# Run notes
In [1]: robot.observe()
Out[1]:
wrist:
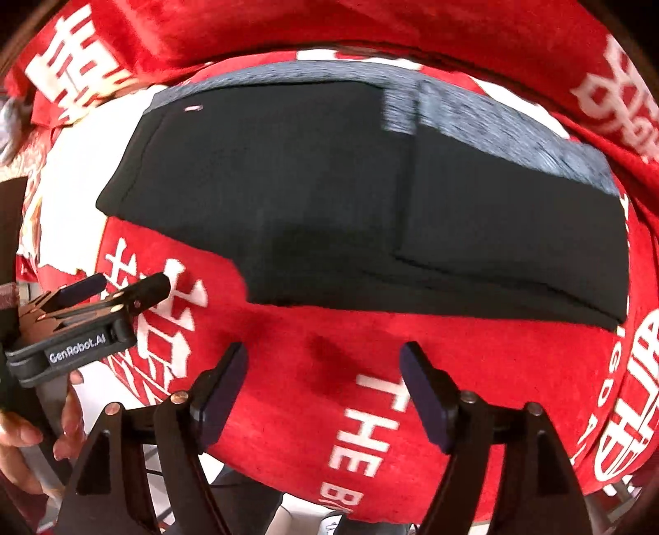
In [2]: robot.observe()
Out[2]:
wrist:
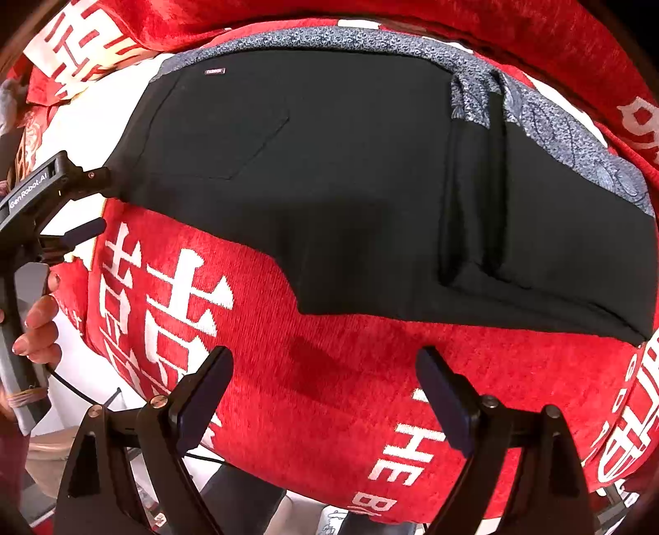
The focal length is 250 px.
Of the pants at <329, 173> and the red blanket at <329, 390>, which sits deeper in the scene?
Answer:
red blanket
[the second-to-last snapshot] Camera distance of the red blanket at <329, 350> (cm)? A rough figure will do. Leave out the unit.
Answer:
18
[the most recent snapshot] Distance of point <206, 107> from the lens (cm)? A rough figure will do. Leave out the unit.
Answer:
15
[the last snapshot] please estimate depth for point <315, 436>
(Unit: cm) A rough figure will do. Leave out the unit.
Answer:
17
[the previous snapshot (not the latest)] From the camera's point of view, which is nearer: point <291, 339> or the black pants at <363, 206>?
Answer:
black pants at <363, 206>
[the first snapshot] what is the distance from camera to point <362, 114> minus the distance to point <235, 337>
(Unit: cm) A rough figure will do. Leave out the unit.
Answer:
-4
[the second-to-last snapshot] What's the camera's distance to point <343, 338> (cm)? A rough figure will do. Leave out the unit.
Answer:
18
